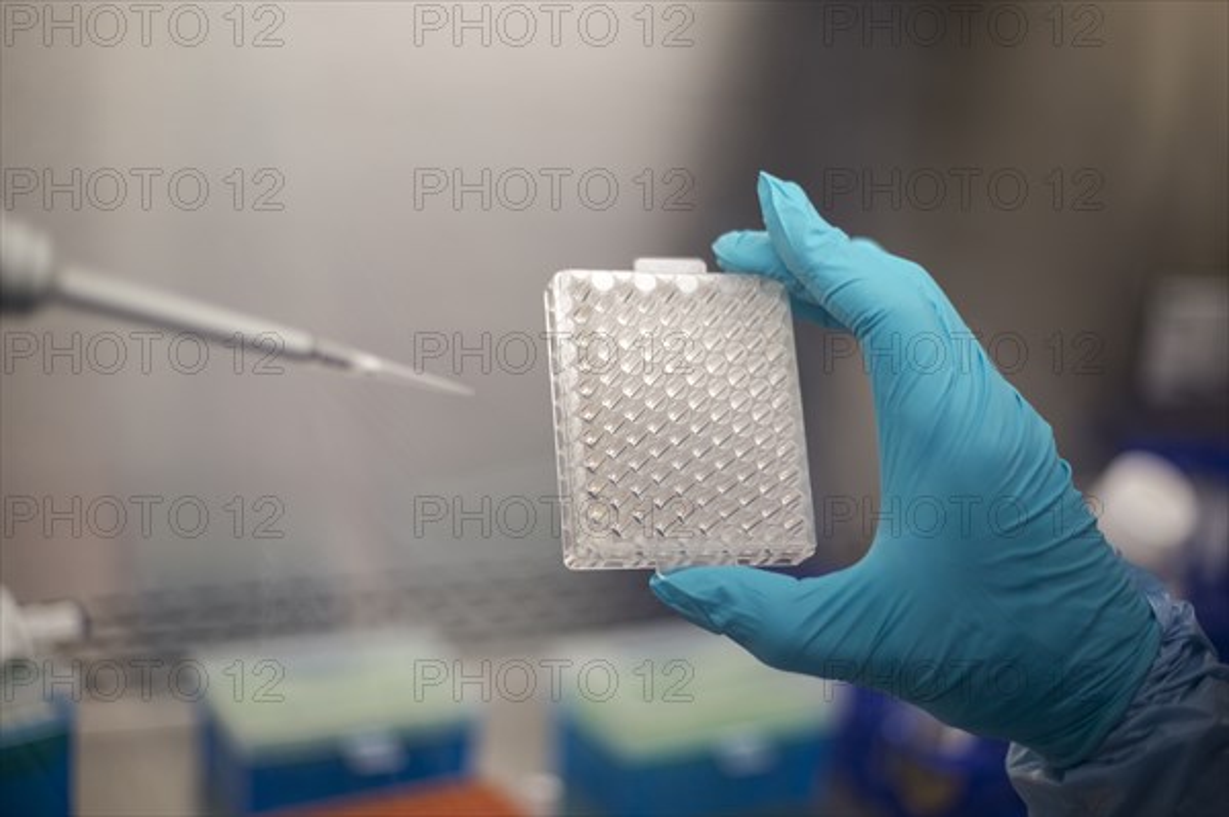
- Planning a pinch grasp on the blue nitrile glove: how wide is it? A rough figure will do.
- Approx. 11 cm.
- Depth to the blue nitrile glove, please. A rough figure will do.
- Approx. 49 cm.
